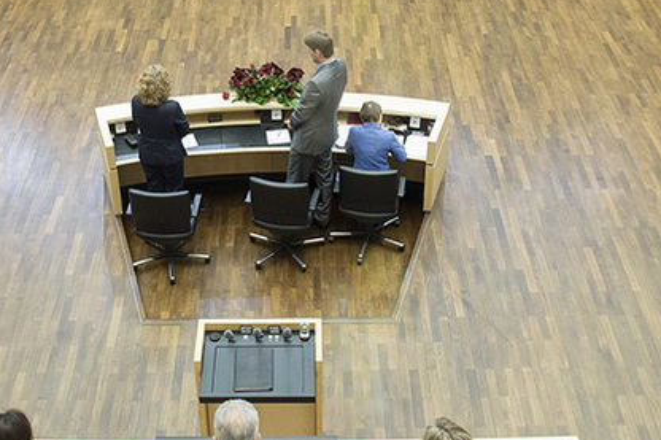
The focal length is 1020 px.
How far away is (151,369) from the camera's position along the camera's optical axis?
21.1ft

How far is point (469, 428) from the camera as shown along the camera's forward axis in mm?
6054

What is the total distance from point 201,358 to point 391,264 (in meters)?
2.27

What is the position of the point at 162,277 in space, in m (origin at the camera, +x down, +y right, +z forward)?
(0.40, -1.18, 7.18)

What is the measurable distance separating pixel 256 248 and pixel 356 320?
1.05 metres

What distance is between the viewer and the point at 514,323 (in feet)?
22.3

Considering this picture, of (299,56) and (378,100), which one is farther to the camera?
(299,56)

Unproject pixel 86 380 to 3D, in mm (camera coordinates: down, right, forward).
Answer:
(986, -1515, 6359)

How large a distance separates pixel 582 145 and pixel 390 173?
2.23m

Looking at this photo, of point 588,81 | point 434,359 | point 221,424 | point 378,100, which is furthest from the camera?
point 588,81

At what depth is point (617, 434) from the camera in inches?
237

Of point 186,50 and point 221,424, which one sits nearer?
point 221,424

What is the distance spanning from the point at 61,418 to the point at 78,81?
3967 millimetres

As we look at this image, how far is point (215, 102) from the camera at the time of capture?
7.76 m

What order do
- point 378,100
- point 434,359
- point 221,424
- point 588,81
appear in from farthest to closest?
point 588,81
point 378,100
point 434,359
point 221,424

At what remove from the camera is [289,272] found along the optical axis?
726 centimetres

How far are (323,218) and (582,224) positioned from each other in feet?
6.19

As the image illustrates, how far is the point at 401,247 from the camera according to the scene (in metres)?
7.41

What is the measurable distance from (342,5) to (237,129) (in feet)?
10.2

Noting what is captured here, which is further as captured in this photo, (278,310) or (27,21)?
(27,21)

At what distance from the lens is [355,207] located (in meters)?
7.12

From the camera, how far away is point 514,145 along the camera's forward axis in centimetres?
836

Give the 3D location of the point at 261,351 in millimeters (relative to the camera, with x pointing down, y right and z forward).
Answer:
(689, -370, 5463)
